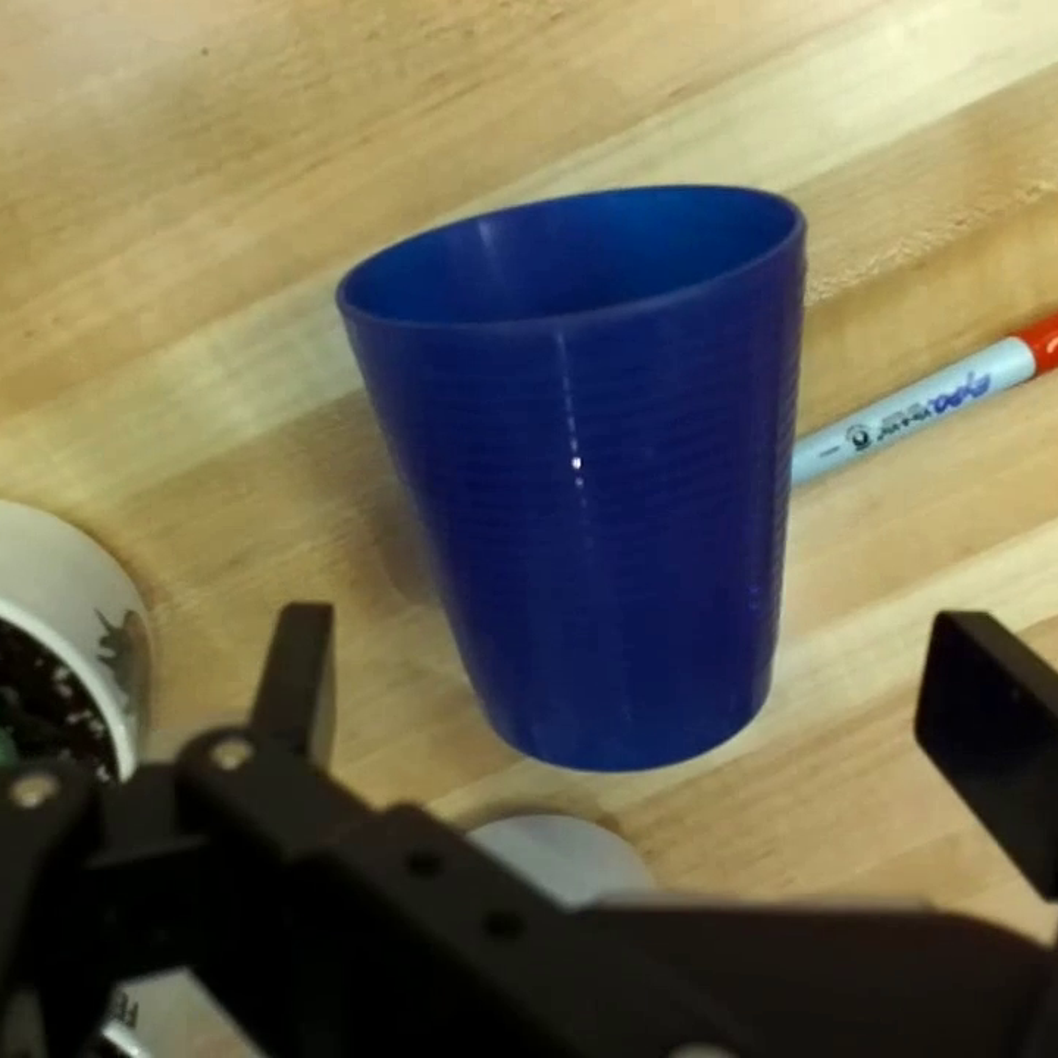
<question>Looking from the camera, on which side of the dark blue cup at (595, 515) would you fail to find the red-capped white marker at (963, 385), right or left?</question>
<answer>Left</answer>
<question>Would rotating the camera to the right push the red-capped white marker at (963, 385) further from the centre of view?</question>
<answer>No</answer>
